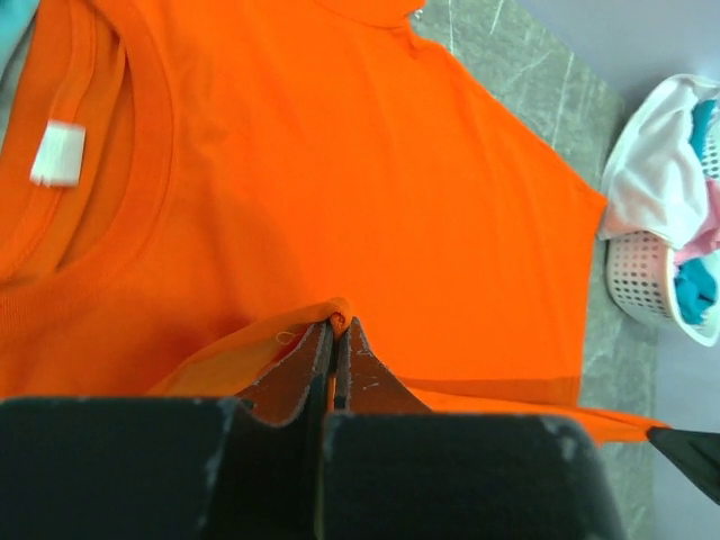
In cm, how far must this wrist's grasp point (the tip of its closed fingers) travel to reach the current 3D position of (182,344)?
14.6

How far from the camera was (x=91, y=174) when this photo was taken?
22.1cm

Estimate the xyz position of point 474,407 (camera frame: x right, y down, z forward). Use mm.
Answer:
(107, 125, 407)

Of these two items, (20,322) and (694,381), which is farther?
(694,381)

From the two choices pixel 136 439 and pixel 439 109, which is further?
pixel 439 109

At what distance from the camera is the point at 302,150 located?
12.11 inches

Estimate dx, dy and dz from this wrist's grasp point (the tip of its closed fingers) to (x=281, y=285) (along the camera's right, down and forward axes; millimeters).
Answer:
(-46, -9, 148)

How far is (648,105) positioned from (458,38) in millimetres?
339

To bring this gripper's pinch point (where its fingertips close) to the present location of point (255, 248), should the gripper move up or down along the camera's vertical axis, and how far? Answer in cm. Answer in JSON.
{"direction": "up", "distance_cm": 3.4}

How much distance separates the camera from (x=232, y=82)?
0.909ft

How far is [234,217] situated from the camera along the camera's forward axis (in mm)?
276

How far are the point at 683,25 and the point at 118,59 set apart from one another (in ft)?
1.946

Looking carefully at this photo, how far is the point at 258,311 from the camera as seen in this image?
0.937 feet

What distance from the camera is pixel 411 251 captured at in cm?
37.4

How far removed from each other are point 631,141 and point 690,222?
14.2 centimetres

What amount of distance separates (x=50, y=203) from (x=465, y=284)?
32.7 centimetres

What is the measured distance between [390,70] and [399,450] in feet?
1.227

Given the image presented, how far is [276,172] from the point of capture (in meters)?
0.296

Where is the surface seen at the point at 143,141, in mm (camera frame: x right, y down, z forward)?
(-120, -74, 244)

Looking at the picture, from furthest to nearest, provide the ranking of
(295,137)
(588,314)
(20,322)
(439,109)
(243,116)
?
(588,314), (439,109), (295,137), (243,116), (20,322)

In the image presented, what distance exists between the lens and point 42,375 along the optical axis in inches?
8.39

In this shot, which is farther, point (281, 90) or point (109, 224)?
point (281, 90)

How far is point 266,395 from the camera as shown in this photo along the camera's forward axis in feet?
0.265

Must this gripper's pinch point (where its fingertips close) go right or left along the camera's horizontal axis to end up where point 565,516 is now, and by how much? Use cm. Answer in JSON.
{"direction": "right", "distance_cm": 2.0}

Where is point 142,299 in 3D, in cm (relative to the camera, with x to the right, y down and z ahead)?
(-12.0, 1.5, 24.3)

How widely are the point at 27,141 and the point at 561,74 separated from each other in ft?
1.832

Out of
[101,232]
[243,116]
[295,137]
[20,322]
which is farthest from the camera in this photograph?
[295,137]
